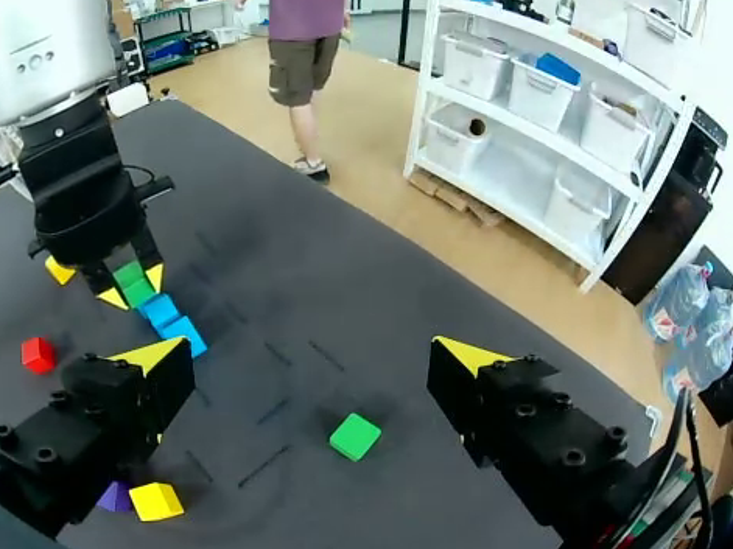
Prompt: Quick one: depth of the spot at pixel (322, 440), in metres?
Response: 0.262 metres

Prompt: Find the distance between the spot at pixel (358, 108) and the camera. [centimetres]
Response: 213.1 centimetres

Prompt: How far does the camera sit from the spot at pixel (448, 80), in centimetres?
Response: 120.5 centimetres

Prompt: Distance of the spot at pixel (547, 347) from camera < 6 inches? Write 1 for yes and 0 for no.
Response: 0

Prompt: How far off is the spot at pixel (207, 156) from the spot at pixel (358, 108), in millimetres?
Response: 1925 millimetres

